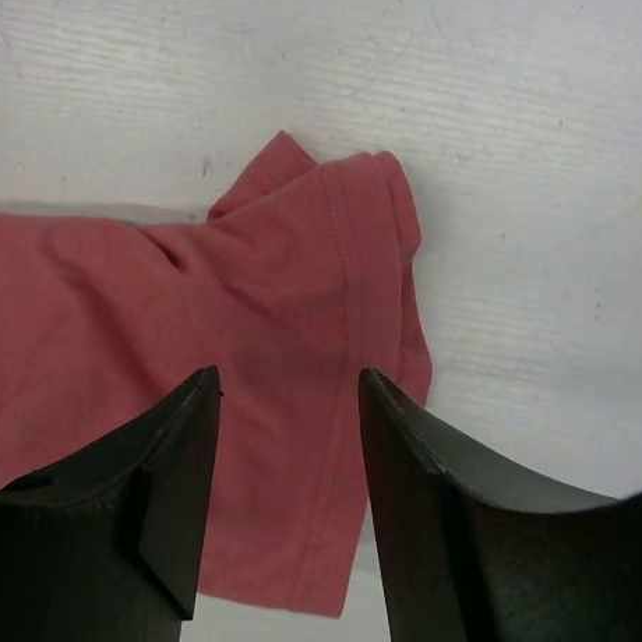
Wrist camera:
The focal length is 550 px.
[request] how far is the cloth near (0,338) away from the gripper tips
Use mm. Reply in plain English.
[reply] The distance separating the cloth near (0,338) from the fingertips is 115 mm.
